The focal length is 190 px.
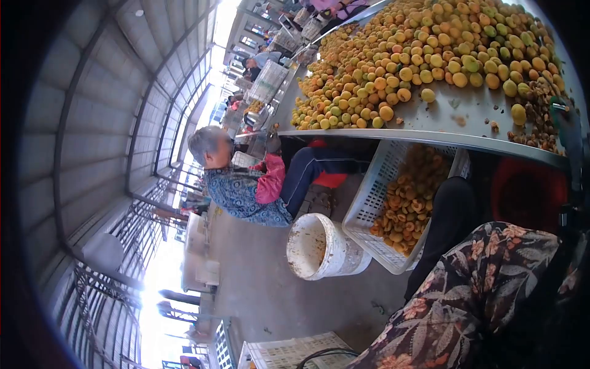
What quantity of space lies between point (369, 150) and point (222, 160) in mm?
773

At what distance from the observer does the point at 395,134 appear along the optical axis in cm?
54.2

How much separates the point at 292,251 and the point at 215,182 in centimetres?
51.8

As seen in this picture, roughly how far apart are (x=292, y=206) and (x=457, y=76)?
3.005 feet

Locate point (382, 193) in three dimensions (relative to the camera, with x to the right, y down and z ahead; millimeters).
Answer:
(312, 48, 751)

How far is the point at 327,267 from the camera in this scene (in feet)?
2.337

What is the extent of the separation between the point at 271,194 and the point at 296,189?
12.8 cm

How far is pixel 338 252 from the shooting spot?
0.740 m

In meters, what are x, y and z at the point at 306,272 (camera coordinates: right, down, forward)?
(-0.009, 0.437, 0.841)

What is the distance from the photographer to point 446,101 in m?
0.400

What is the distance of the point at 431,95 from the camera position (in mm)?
428

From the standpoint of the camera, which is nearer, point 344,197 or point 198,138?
point 198,138

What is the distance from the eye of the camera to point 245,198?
876 mm

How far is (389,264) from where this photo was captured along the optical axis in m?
0.553

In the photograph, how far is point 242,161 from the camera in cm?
197.7

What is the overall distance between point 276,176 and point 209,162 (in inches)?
13.81

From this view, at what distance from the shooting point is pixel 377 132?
0.585 meters

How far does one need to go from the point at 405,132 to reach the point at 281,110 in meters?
1.169

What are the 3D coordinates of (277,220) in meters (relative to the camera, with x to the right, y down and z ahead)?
(-0.167, 0.212, 1.009)
